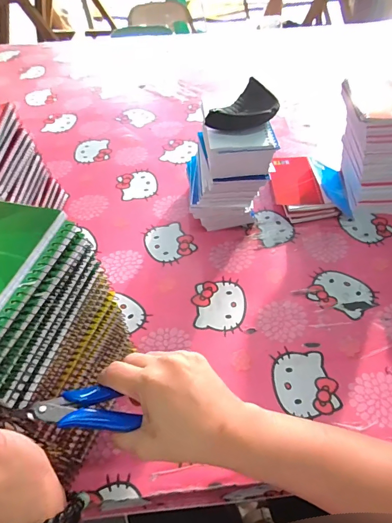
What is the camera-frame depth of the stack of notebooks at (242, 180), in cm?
55.7
